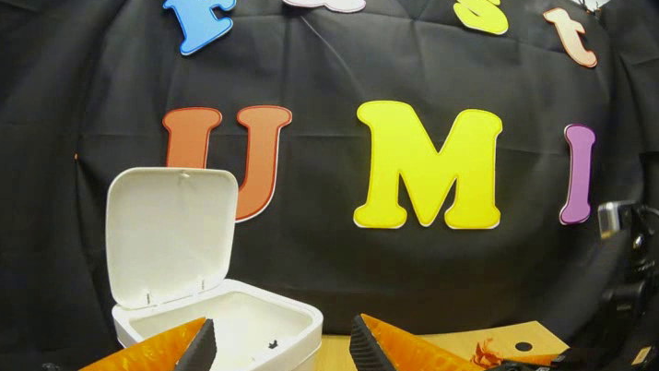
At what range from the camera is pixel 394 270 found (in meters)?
0.615

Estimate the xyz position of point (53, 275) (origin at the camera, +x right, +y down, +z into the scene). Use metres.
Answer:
(-0.678, 0.250, 0.457)

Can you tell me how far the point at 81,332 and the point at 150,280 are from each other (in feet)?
1.953

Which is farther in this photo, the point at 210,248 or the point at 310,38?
the point at 310,38

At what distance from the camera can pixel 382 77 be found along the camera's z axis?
0.631 metres

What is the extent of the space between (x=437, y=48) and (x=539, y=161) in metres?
0.402

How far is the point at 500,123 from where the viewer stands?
61.4 cm

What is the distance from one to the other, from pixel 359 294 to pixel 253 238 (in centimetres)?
28.0

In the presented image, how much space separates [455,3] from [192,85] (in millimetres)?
775

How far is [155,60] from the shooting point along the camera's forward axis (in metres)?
0.637

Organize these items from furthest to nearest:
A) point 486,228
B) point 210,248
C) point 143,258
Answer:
1. point 486,228
2. point 210,248
3. point 143,258

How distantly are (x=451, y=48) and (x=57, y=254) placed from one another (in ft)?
3.802

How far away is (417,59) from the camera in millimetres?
632

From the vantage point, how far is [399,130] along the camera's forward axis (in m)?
0.615

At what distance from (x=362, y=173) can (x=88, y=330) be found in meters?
0.877

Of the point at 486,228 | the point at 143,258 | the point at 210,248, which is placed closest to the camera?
the point at 143,258

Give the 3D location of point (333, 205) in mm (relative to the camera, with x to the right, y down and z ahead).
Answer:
(8, 47, 616)

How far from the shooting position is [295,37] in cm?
64.7

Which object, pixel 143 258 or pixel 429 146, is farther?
pixel 429 146

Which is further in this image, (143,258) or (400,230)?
(400,230)

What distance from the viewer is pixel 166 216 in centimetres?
30.2

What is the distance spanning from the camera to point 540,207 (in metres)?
0.590

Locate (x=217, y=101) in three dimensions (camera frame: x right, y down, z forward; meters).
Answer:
(-0.262, -0.230, 0.640)
